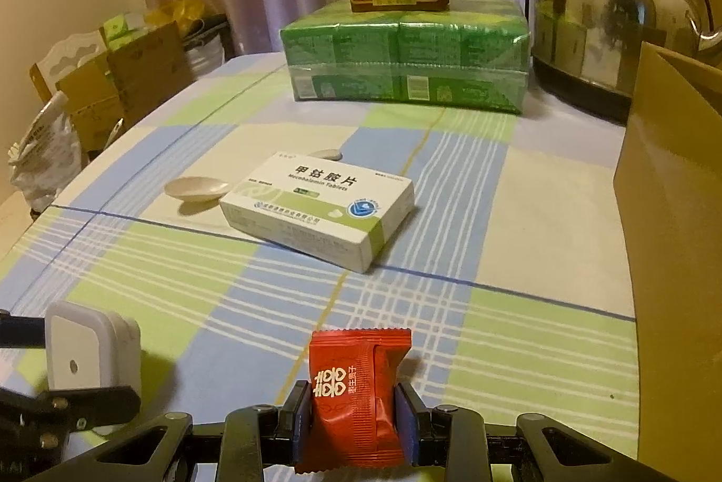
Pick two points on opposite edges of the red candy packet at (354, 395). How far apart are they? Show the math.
Physical size ≈ 4.7 cm
Edge pixels: (350, 466), (358, 329)
Size in pixels = sqrt((358 - 350)^2 + (466 - 329)^2) = 137 px
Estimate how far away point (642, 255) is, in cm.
18.4
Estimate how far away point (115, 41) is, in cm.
97.9
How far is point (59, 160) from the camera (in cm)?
84.3
